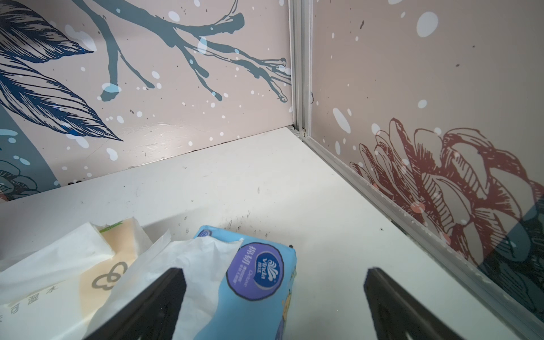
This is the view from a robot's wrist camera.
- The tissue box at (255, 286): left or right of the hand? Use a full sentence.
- In the photo, the tissue box at (255, 286) is found to the left of the gripper.
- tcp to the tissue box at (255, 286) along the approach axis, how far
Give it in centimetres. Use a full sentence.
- Along the tool axis, the tissue box at (255, 286) sits beyond the tool tip by 2.9 cm.
